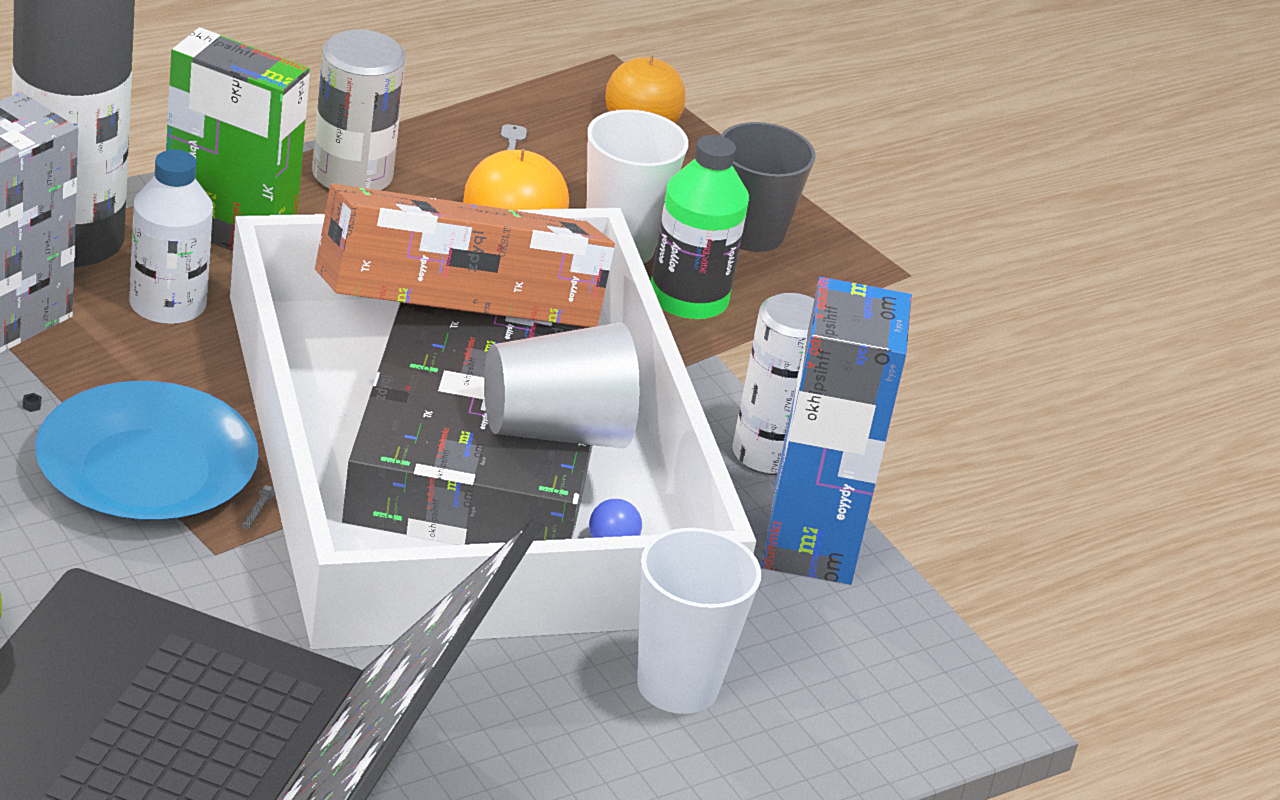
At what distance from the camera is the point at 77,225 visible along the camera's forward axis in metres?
2.324

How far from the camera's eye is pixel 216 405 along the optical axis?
2.203 metres

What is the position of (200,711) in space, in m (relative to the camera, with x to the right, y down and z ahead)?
(-0.283, 0.200, 1.964)

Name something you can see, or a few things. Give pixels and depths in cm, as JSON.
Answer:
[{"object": "can", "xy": [358, 110], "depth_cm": 242.2}, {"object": "box", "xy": [463, 256], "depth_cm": 222.6}]

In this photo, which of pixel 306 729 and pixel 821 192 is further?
pixel 821 192

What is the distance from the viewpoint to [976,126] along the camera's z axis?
449.5cm

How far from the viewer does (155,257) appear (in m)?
2.271

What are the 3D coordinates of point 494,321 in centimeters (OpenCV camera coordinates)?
(-10.8, -5.8, 226.4)

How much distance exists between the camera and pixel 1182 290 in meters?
4.223

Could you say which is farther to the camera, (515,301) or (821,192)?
(821,192)

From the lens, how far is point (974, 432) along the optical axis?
153.37 inches

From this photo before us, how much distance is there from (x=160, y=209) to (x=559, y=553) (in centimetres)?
43.9

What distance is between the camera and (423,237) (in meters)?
2.212

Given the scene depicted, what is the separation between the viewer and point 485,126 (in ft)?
8.487

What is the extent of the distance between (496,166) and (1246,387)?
6.230 feet

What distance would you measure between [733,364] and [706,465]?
1.801 metres

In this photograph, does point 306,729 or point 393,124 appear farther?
point 393,124

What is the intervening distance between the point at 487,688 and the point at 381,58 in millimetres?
607
